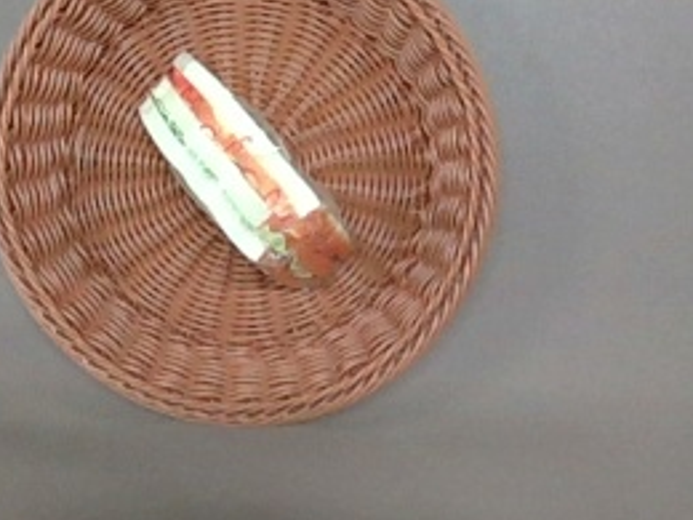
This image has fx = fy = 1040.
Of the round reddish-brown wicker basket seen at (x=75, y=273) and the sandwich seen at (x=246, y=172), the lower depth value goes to the sandwich.
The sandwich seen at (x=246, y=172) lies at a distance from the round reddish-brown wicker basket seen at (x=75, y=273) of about 15.1 cm.
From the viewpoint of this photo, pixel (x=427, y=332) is 60.9 cm away.
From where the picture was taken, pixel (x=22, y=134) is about 60.4 cm away.
